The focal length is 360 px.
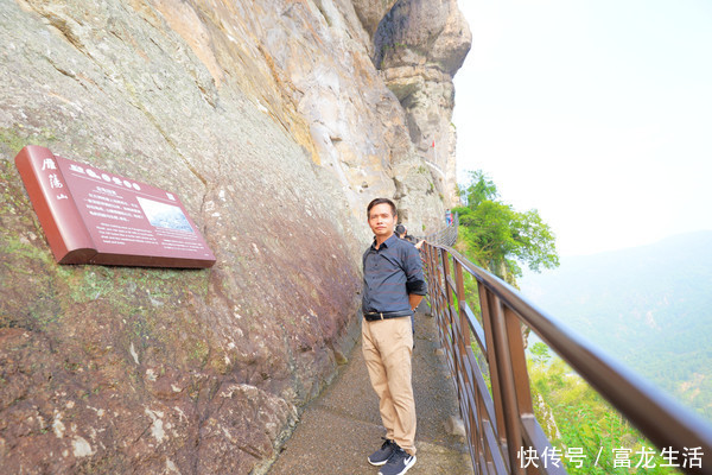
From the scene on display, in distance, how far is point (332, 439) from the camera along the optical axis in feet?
8.70

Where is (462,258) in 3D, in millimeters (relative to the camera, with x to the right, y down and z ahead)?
(672, 131, 2275)

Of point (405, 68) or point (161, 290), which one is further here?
point (405, 68)

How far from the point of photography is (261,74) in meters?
7.79

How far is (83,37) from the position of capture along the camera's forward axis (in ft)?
11.6

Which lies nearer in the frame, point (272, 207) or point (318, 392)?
point (318, 392)

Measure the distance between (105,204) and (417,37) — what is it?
27.5m

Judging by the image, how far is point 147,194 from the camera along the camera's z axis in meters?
2.53

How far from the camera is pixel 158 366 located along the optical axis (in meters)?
1.99

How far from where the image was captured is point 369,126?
51.4ft

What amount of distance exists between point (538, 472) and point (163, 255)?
2235 mm

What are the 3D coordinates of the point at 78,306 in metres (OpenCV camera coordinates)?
(-1.43, 0.36, 1.86)

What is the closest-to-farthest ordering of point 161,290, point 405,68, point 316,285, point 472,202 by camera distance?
1. point 161,290
2. point 316,285
3. point 405,68
4. point 472,202

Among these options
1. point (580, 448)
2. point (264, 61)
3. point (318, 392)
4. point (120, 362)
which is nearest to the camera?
point (580, 448)

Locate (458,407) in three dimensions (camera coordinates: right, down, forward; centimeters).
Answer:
(92, 152, 321)

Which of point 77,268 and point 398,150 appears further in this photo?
point 398,150

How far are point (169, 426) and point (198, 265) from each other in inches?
43.3

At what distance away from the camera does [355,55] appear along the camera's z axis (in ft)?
52.0

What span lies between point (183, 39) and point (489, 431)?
599cm

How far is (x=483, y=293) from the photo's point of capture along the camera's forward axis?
1.39 m

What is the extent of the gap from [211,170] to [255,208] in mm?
592

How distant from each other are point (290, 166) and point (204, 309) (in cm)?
389

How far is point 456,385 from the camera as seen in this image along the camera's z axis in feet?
10.3
